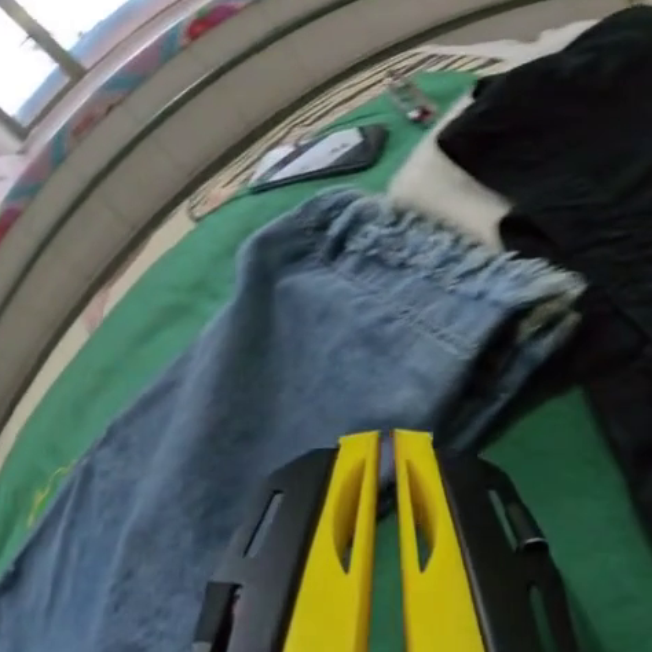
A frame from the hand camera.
> Which of the spot at 645,627 and the spot at 164,253 is the camera farther from?
1) the spot at 164,253
2) the spot at 645,627
1) the spot at 164,253
> what depth is the spot at 156,277 at
1) 104 centimeters
2) 64 centimeters
2) 64 centimeters
> Which is closer to the camera if you compare the spot at 489,612 and the spot at 399,194?
1) the spot at 399,194
2) the spot at 489,612
2) the spot at 489,612
> What's the as-the-crow-flies distance from the spot at 156,277 to the spot at 645,627?
1) 106 centimeters
2) 34 centimeters
3) 50 centimeters
4) 73 centimeters
4) 73 centimeters
